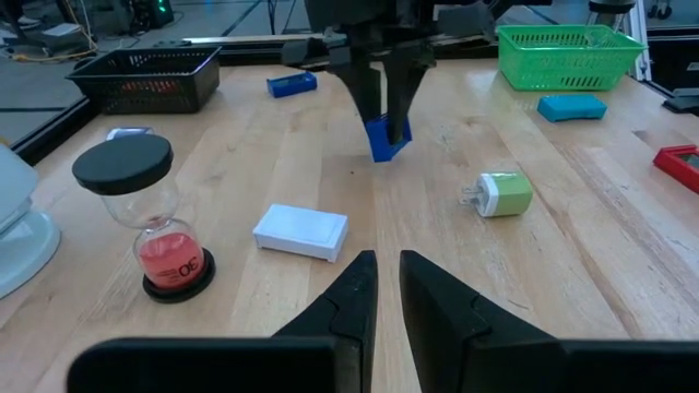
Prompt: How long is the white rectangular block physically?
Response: approximately 6.3 centimetres

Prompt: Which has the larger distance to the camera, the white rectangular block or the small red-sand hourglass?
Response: the white rectangular block

